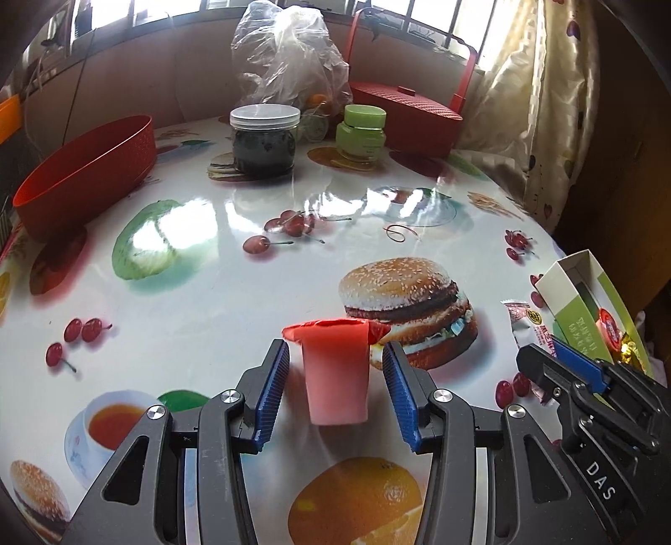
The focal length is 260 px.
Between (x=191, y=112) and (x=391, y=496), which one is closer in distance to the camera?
(x=391, y=496)

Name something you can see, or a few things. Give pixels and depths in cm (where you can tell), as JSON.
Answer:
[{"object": "curtain", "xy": [545, 105]}, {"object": "green jar", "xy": [363, 134], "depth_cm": 26.0}, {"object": "clear plastic bag", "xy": [289, 59]}, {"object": "red lidded basket", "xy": [407, 113], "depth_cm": 29.4}, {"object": "red bowl", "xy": [84, 176]}, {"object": "dark jar", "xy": [264, 138], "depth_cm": 21.3}]

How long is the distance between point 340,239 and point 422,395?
13.4 centimetres

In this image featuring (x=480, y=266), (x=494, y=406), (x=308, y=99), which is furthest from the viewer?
(x=308, y=99)

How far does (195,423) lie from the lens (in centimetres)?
6.6

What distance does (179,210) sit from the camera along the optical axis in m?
0.18

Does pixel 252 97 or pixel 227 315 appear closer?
pixel 227 315

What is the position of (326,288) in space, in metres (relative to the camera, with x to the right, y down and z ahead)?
(-0.004, 0.004, 0.159)

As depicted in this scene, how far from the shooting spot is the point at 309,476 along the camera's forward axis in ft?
0.30

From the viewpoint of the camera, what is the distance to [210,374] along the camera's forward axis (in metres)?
0.11

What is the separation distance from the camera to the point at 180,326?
12.6 centimetres

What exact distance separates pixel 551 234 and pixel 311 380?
0.79 m

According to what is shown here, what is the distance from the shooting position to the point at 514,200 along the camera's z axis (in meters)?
0.32

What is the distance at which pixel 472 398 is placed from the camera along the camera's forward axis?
0.410 feet

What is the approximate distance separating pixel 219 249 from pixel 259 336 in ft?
0.24

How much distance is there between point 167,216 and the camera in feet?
0.59

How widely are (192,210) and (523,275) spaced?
1.016 ft

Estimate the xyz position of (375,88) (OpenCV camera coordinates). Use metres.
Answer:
(0.068, -0.309, 0.323)
